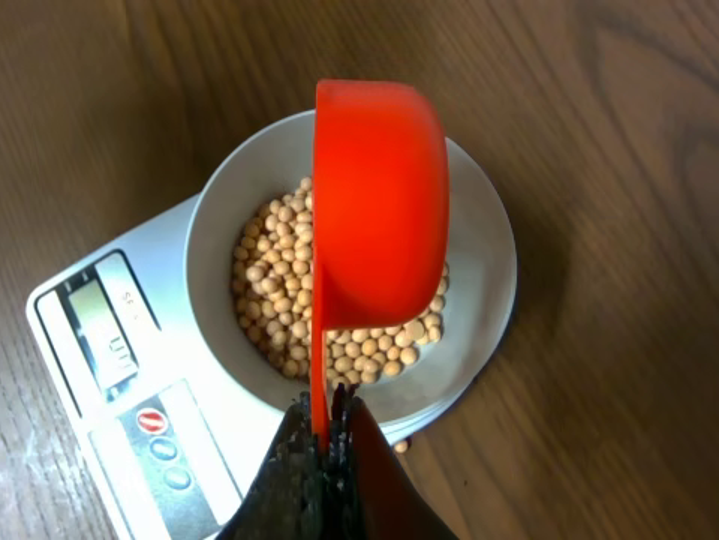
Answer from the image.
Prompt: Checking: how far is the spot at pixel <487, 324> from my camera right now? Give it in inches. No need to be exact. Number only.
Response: 7

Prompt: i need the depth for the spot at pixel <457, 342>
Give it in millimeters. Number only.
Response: 195

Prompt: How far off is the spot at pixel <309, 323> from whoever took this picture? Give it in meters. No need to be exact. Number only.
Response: 0.20

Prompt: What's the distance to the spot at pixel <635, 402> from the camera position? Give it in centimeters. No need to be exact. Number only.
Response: 25

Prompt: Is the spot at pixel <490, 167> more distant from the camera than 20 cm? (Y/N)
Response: Y

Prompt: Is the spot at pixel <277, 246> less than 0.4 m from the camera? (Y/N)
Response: Y

